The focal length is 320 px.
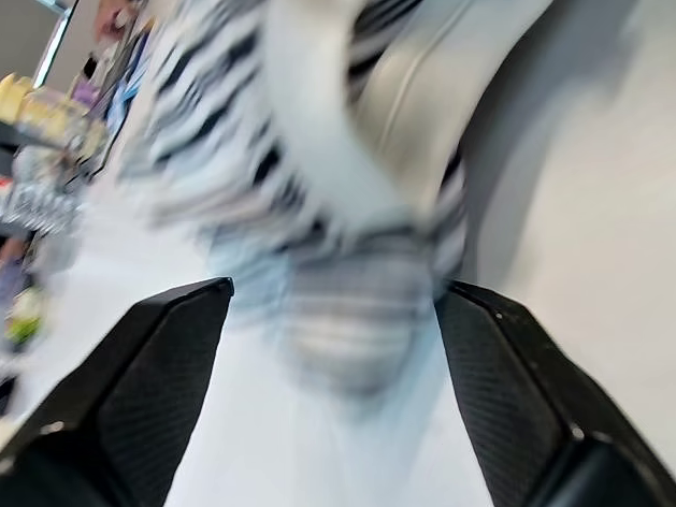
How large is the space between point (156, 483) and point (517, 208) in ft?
0.40

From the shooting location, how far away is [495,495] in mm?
60

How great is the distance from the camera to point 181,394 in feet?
0.23

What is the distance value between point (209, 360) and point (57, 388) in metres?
0.04

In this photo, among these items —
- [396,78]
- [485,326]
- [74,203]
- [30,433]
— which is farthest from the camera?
[74,203]

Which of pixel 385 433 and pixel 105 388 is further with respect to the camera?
pixel 385 433

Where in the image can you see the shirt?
[317,213]

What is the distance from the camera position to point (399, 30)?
0.10 m

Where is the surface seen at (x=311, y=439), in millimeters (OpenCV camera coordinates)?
(-11, 77, 130)

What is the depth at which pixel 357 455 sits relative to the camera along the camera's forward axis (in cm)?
11.4

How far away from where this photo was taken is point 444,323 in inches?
3.33

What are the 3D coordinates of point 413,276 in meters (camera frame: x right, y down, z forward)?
(0.020, 0.006, 0.087)

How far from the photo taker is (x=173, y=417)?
0.07m

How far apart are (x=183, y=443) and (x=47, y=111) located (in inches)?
29.59

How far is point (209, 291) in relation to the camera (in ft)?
0.28

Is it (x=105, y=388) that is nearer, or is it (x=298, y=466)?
(x=105, y=388)

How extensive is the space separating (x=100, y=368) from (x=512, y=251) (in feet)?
0.36

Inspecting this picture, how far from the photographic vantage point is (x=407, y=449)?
0.10m
